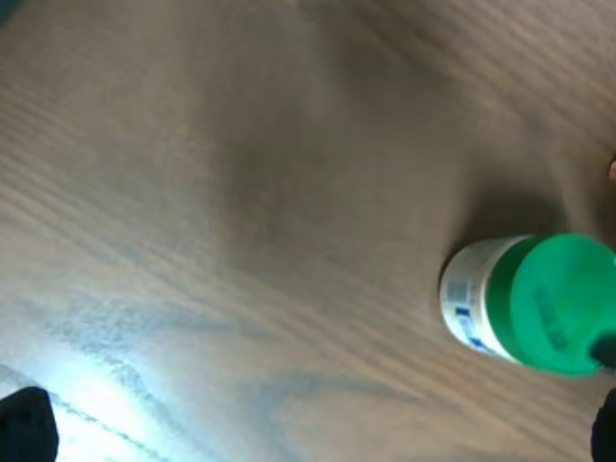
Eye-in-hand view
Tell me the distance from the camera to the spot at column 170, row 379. Approx. 30.2 cm.
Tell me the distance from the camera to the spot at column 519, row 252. Approx. 26.1 cm.
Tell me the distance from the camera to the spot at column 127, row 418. Approx. 29.7 cm.
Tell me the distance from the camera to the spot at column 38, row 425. Approx. 9.4 cm.
